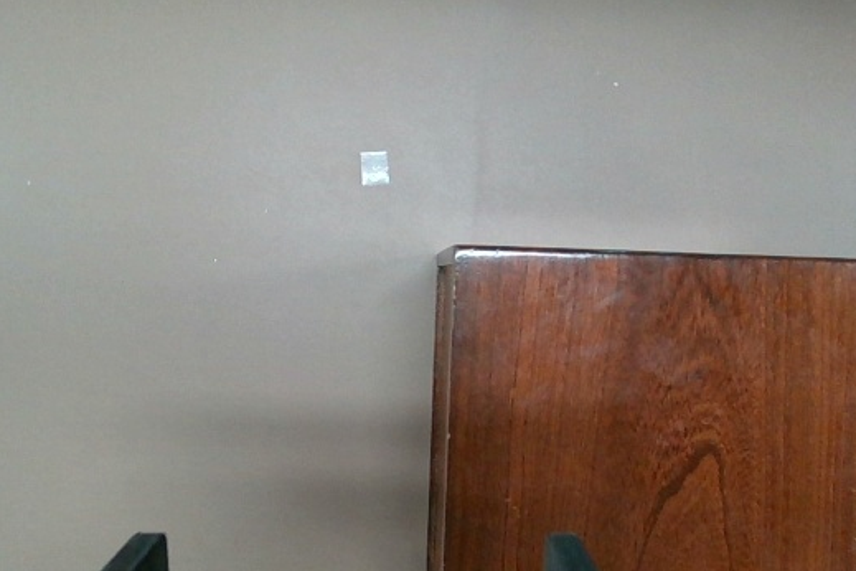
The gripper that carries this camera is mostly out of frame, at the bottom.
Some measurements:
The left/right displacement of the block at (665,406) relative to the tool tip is 6.7 in to the right.
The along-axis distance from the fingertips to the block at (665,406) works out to 8.4 in.
